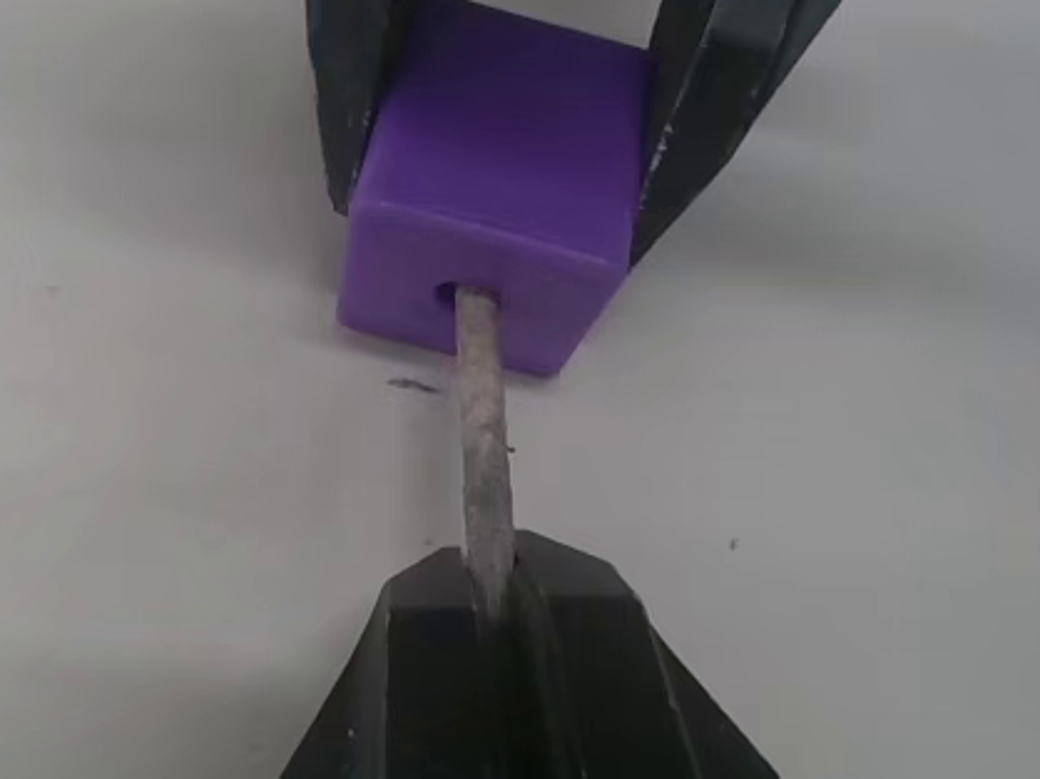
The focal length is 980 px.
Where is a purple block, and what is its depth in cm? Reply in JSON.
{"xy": [503, 172], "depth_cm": 10.3}
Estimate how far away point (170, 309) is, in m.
0.12
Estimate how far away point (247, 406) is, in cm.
11.8
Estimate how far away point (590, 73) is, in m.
0.11
